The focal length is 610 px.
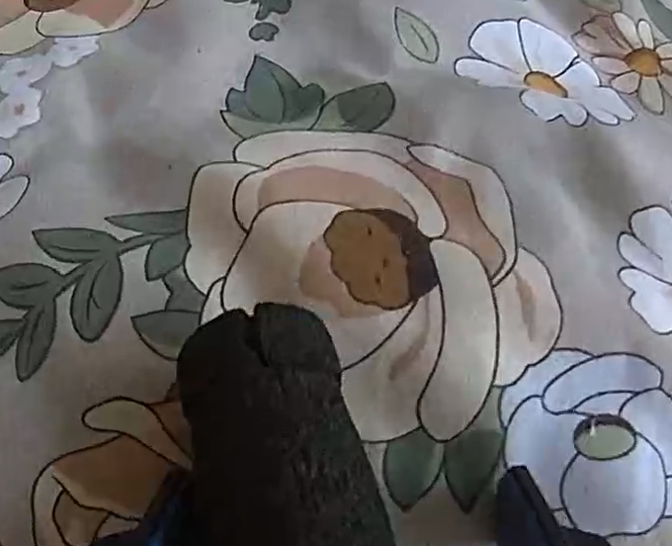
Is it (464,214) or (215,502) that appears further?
(464,214)

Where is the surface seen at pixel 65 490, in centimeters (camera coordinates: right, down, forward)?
(-5.5, 4.3, 10.9)

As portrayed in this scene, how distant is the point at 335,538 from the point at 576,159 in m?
0.130

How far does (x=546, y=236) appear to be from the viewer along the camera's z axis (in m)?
0.149

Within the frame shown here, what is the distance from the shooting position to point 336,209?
0.490 feet

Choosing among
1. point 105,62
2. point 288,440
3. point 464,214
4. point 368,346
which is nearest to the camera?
point 288,440

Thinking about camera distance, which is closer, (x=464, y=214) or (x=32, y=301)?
(x=32, y=301)

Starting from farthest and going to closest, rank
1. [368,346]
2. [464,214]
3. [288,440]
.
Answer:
[464,214] > [368,346] > [288,440]

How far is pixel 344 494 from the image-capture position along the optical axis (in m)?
0.086

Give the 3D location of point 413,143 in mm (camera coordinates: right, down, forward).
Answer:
(21, -36, 163)

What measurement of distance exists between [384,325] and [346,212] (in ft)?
0.104

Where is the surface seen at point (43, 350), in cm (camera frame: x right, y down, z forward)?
(-6.6, 1.6, 12.5)

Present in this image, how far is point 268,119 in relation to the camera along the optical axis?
0.165 m

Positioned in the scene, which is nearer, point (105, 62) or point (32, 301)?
point (32, 301)

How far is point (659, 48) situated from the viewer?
0.204 m

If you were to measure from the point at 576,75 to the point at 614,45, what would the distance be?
32 mm

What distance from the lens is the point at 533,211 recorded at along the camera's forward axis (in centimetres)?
15.4

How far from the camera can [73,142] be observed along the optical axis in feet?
0.511

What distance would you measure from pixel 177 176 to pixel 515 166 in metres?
0.091

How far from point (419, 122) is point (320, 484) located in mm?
113

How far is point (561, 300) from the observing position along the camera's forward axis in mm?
140

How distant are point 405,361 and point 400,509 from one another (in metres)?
0.032

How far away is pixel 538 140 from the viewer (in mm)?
167
